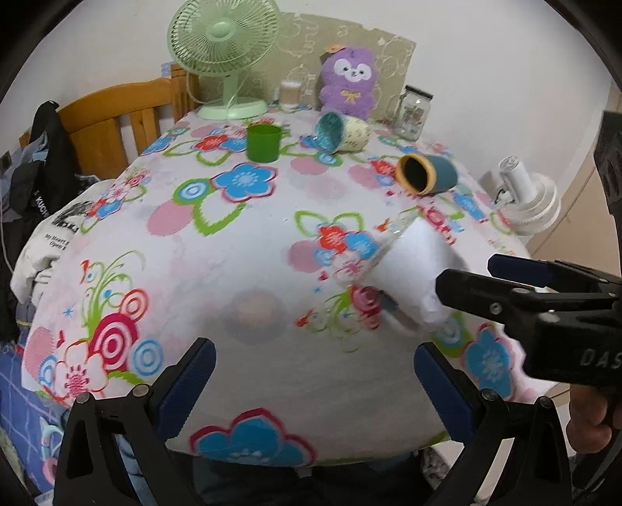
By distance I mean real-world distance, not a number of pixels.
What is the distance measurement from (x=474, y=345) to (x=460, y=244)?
144 millimetres

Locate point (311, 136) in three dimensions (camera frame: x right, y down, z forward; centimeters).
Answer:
(-0.3, -25.0, 39.4)

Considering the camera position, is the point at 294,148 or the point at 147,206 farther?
the point at 294,148

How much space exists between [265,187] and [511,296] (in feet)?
0.881

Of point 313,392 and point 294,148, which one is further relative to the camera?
point 294,148

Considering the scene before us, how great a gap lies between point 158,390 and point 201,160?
0.329m

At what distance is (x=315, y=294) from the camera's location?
0.632 ft

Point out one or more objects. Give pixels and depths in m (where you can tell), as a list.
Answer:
- cream cup (342, 132): 0.315 m
- green fan (223, 58)
- green cup (264, 142): 0.284 m

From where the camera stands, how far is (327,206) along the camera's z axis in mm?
265

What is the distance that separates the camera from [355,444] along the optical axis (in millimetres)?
125

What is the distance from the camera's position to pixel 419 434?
0.131m

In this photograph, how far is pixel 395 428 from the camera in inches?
5.28

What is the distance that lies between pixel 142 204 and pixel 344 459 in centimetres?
32.4

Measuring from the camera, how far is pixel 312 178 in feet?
0.979

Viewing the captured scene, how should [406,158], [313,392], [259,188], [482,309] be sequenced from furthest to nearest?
[406,158] > [259,188] > [313,392] > [482,309]

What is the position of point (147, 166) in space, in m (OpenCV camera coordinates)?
(-0.259, -0.165, 0.280)

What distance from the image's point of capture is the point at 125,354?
13.1 cm

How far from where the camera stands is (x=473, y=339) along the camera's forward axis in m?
0.187
